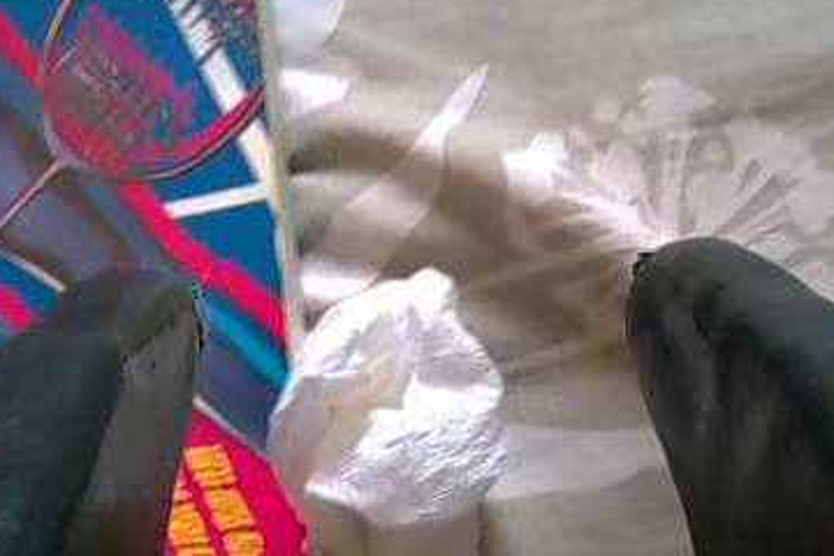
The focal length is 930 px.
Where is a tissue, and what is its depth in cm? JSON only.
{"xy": [385, 425], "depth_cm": 12.7}
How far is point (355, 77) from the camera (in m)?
0.16
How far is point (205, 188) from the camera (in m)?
0.15
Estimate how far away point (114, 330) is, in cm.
7.6
